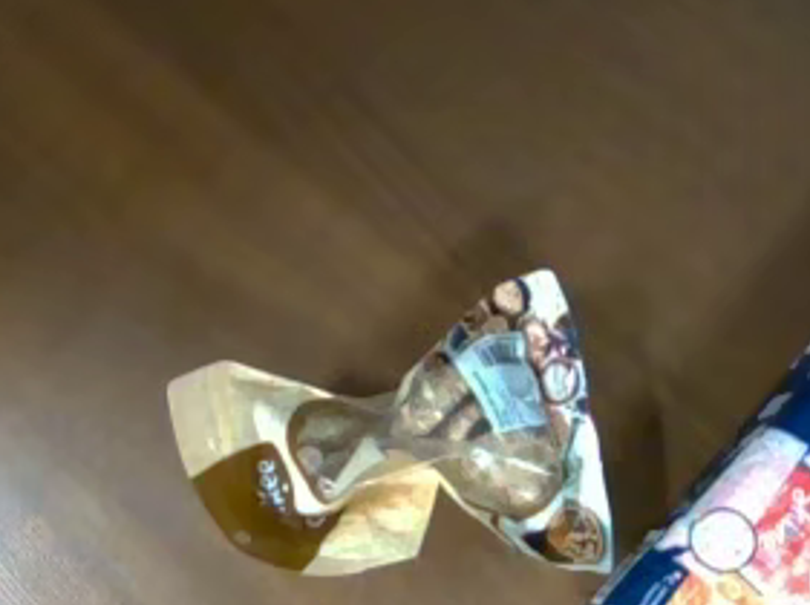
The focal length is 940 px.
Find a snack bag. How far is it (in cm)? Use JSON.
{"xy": [315, 468], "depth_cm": 43.7}
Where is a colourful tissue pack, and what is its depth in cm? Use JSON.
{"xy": [739, 580], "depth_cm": 39.3}
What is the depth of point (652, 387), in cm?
47.3
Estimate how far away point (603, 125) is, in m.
0.506
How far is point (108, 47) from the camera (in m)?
0.555
